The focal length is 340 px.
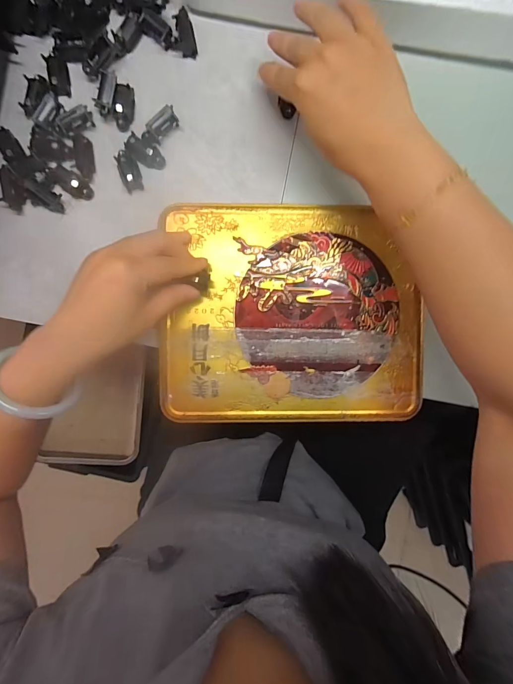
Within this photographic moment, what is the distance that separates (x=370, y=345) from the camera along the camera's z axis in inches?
11.94

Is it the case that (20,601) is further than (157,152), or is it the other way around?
(157,152)

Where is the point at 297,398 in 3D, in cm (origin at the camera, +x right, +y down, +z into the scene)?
(3.7, 5.1, 30.5)

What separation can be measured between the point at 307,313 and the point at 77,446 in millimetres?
757

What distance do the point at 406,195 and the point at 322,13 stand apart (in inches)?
5.71

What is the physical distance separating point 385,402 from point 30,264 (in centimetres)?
34.9

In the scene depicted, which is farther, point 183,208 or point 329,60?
point 183,208

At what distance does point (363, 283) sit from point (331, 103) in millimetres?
139

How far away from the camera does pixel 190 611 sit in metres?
0.21

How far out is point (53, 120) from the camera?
0.952 ft

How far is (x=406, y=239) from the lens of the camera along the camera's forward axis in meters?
0.23

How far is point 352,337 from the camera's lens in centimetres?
30.2

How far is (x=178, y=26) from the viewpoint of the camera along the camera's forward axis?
0.954ft

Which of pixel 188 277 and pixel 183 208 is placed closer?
pixel 188 277

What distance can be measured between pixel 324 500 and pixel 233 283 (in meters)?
0.30

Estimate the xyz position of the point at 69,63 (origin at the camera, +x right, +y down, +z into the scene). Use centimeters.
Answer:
(-16.5, -24.5, 29.5)

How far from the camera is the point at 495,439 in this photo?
21.9 centimetres

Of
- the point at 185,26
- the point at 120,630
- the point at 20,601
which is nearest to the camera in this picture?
the point at 120,630

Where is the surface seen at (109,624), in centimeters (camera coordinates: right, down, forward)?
(-8.5, 16.3, 19.3)

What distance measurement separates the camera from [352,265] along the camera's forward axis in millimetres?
300

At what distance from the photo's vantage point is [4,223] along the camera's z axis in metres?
0.30

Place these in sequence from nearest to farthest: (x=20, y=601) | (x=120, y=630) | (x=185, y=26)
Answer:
(x=120, y=630), (x=20, y=601), (x=185, y=26)

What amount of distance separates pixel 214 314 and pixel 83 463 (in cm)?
71.8
